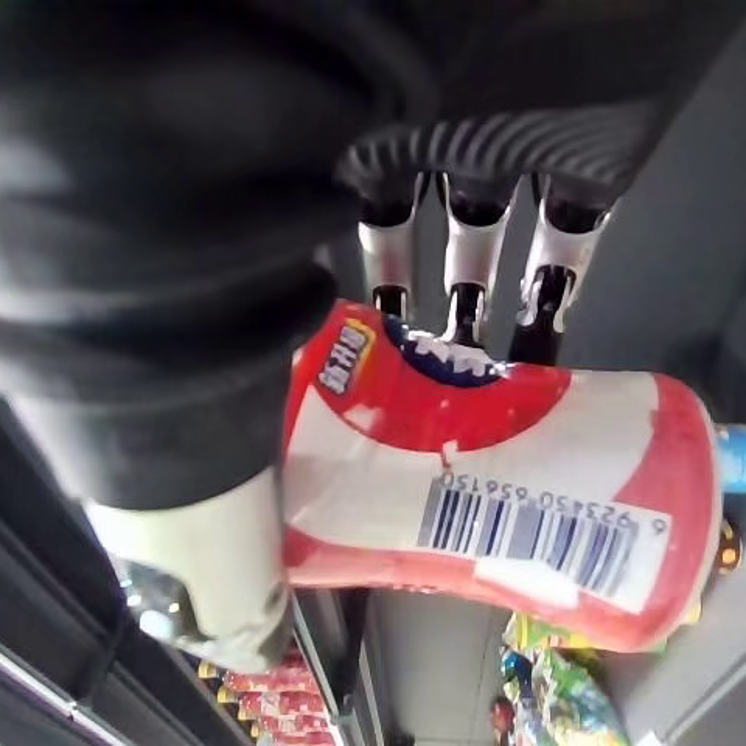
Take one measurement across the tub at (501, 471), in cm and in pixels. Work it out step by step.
Actual size ≈ 5.1 cm
Endpoints: (475, 601), (523, 365)
Apparent size = √((523 − 475)² + (601 − 365)²) = 241 px
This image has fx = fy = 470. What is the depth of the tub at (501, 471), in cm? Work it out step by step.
Distance = focal length × actual size ÷ apparent size = 470 × 5.1 ÷ 241 = 9.9 cm
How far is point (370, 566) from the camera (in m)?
0.093
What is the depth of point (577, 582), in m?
0.091
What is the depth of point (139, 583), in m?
0.074
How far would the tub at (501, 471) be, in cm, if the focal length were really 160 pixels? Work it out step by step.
Distance = focal length × actual size ÷ apparent size = 160 × 5.1 ÷ 241 = 3.4 cm
